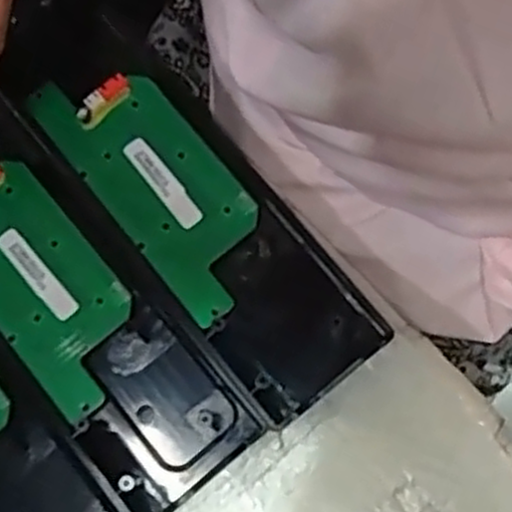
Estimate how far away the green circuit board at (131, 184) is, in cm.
35.2
